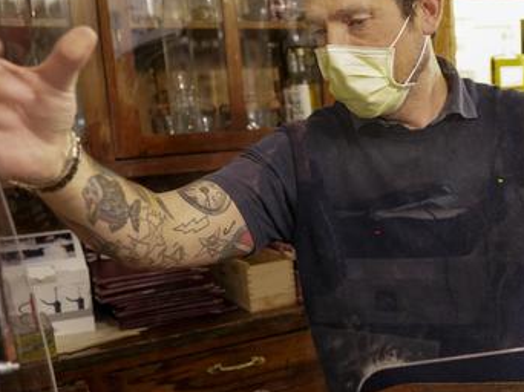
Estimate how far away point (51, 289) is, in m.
1.250
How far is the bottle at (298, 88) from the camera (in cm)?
138.4
